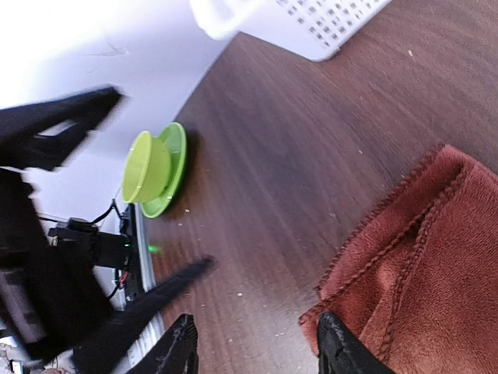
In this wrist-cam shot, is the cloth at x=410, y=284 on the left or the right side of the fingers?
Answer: right
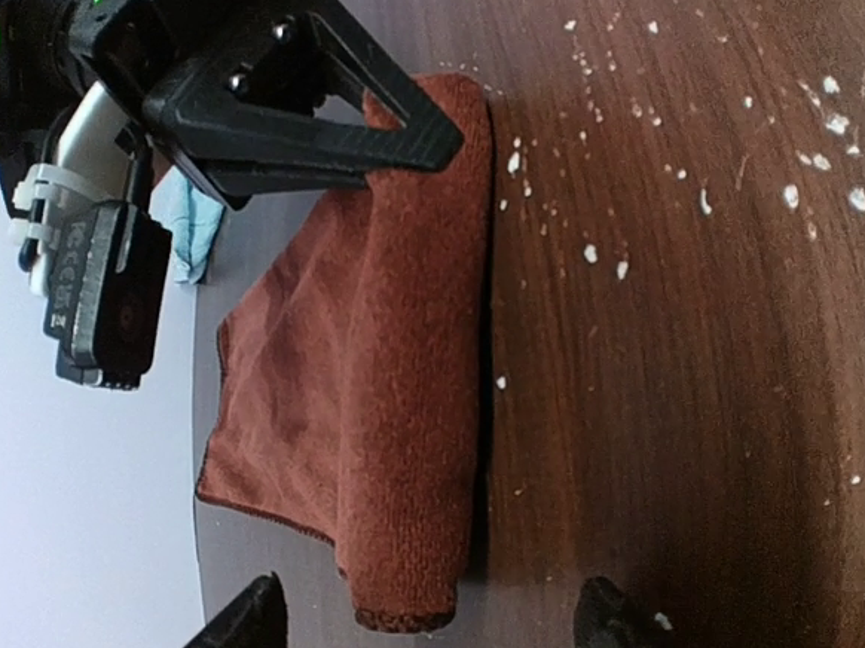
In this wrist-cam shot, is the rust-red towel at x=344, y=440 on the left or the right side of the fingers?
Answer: left
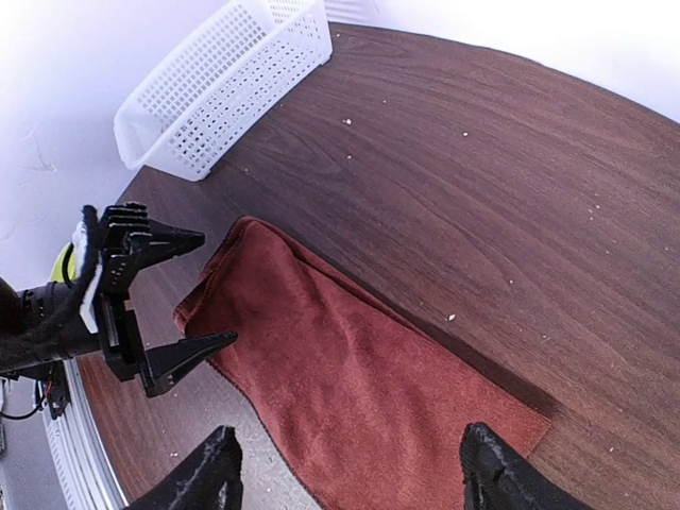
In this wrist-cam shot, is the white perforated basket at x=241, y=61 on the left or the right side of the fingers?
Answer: left
